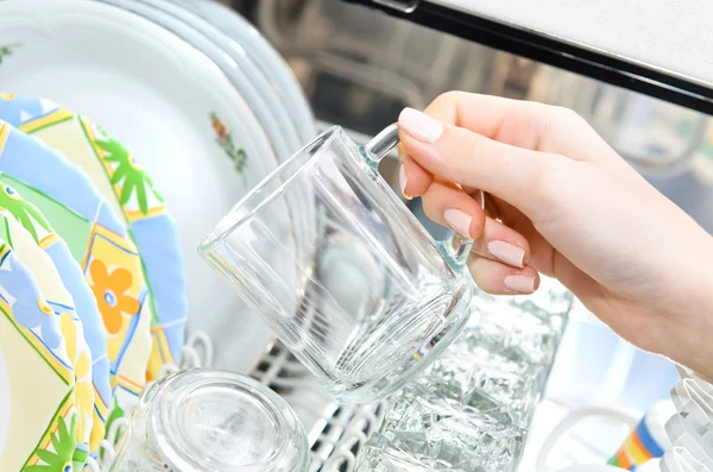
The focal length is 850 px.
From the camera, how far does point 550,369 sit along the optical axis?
668mm

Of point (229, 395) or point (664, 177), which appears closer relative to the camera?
point (229, 395)

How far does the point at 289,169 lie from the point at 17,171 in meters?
0.25

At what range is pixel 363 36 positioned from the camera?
3.04 ft

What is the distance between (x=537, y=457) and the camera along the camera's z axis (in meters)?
0.63

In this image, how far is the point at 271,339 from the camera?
2.52 ft

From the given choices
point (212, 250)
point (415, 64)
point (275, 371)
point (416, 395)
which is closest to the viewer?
point (212, 250)

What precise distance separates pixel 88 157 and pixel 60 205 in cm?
6

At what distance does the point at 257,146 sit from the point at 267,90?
0.06 m

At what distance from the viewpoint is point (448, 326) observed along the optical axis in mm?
481

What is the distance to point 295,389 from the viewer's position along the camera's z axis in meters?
0.77

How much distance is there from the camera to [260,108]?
2.56ft

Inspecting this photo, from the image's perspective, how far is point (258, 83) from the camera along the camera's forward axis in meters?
0.80

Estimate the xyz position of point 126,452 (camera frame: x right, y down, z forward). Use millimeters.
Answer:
(-129, 121, 473)

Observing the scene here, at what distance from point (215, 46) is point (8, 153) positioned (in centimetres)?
24

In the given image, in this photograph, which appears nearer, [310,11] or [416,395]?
[416,395]

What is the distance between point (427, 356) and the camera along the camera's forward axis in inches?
18.9

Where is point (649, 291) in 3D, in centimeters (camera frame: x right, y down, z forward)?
(19, 4, 56)

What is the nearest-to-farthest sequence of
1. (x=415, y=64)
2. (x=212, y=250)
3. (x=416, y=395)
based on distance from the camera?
(x=212, y=250) < (x=416, y=395) < (x=415, y=64)

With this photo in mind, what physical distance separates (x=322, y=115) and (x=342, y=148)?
53 centimetres

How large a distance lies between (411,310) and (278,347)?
13.8 inches

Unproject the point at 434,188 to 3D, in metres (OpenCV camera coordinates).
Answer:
(0.06, -0.03, 0.60)

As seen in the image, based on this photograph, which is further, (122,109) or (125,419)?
(122,109)
